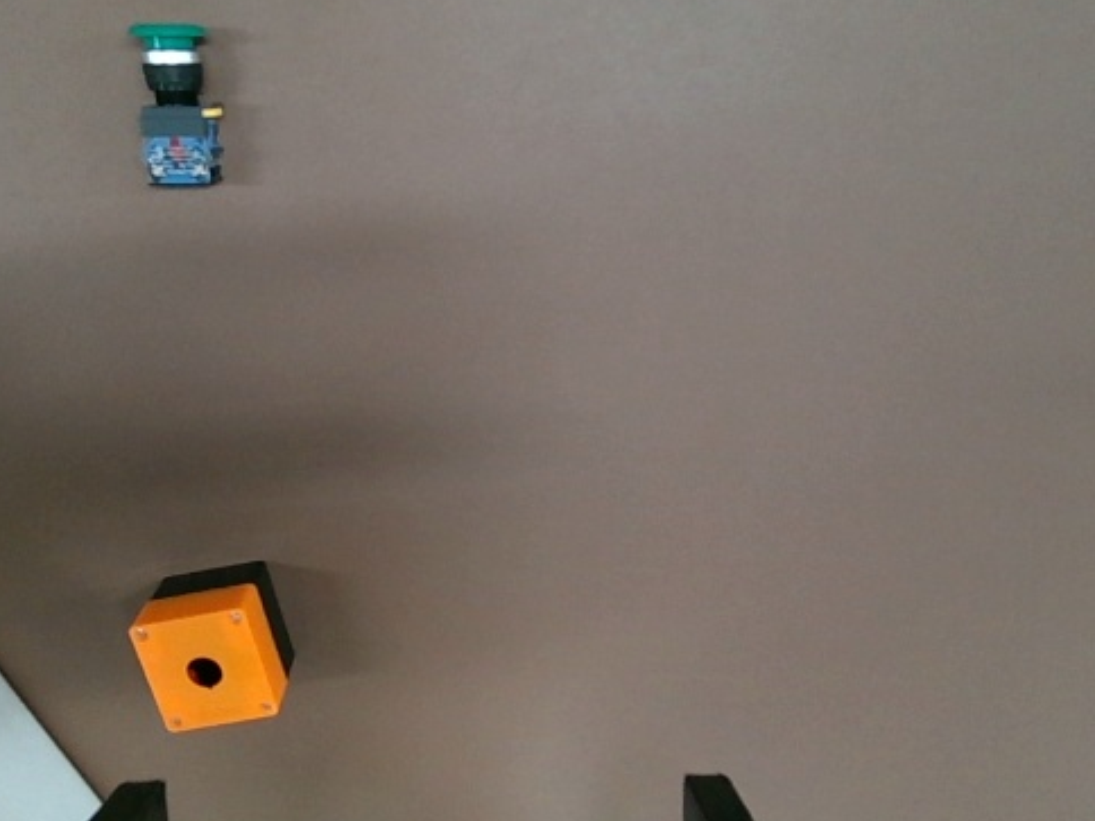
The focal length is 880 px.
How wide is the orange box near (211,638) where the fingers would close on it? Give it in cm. About 9.1 centimetres, judging by the image.
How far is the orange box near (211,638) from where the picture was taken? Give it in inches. That's 20.8 inches.
